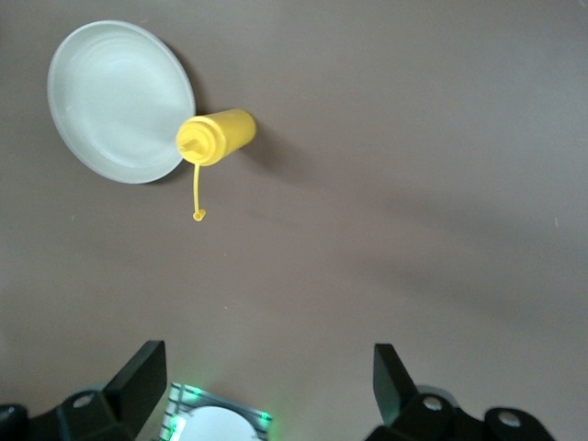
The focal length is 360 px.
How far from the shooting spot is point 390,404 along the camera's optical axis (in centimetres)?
12.1

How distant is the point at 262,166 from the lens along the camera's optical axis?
48.0 cm

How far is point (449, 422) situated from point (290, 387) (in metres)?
0.575

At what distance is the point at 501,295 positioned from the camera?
500 millimetres

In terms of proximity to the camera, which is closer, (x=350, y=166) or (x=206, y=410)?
(x=350, y=166)

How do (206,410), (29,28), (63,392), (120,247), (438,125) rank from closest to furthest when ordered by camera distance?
(438,125) → (29,28) → (120,247) → (206,410) → (63,392)

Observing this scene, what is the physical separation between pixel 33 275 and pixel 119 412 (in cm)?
64.1

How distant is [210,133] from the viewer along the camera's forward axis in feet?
1.085

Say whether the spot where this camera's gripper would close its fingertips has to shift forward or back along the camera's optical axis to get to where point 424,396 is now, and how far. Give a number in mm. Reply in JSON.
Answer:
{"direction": "back", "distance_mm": 55}

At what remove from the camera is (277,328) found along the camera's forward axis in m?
0.577

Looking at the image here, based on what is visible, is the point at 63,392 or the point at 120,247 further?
the point at 63,392

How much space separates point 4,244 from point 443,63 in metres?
0.725

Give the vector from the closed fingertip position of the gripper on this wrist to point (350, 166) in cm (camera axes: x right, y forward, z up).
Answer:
(8.1, 29.8, 13.1)

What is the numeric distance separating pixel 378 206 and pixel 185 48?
0.318m

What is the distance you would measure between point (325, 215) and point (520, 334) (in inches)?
13.36

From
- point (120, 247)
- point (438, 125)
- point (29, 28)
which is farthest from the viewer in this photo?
point (120, 247)

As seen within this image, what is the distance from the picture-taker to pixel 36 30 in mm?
461

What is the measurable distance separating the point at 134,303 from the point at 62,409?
548 mm

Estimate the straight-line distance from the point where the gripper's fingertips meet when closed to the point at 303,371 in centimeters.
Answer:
48.1

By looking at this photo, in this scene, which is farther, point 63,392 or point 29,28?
point 63,392

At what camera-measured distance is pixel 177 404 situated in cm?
67.1

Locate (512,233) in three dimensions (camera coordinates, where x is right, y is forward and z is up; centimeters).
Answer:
(28.5, 46.7, -1.6)

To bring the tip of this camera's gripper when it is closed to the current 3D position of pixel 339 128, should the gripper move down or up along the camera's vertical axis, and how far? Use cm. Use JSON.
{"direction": "up", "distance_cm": 17.8}

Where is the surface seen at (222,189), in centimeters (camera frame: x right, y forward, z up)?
(-10.4, 50.1, 4.5)

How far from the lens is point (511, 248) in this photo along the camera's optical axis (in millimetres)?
474

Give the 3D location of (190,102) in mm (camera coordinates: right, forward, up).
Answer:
(-133, 445, 150)

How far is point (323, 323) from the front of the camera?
56.0 centimetres
